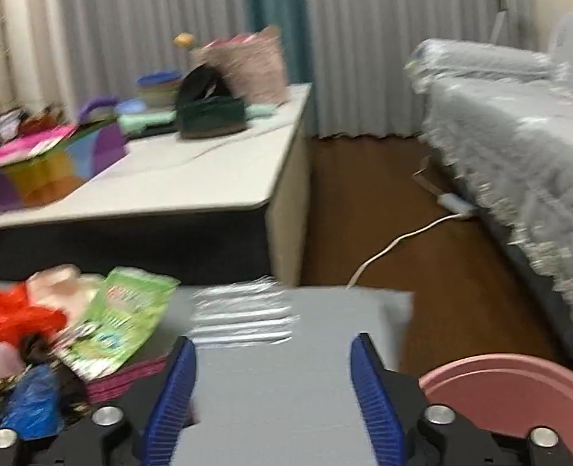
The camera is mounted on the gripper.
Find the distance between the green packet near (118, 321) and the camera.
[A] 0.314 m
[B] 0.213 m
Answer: [A]
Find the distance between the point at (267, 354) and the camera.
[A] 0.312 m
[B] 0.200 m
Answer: [A]
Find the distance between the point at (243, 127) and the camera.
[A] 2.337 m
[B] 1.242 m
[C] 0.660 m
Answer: [C]
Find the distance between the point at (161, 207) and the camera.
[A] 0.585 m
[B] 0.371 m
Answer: [B]
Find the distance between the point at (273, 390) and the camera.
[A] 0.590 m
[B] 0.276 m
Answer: [B]
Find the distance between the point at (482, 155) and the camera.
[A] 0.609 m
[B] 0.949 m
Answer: [B]
